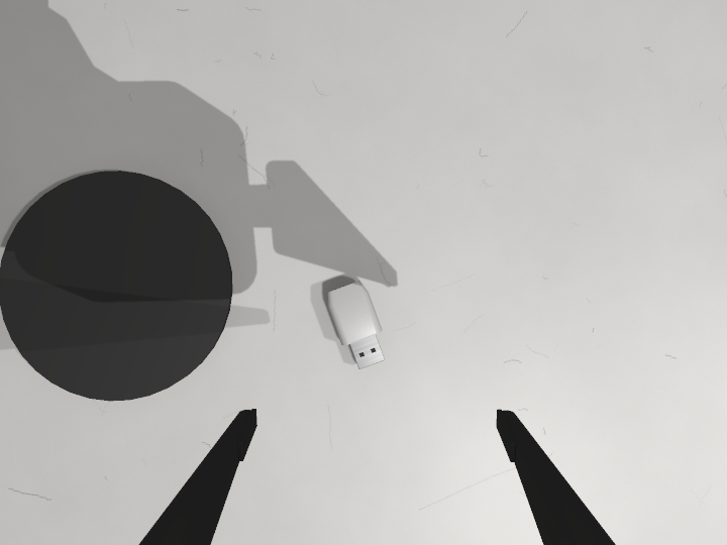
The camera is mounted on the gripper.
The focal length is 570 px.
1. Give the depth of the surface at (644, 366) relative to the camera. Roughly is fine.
26cm
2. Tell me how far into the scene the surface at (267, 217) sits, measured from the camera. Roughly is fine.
25cm
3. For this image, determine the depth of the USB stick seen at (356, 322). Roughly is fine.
24cm
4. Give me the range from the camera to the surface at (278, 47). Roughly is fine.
25cm
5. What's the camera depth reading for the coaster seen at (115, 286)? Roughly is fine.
25cm
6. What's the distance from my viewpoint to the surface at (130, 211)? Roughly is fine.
25cm
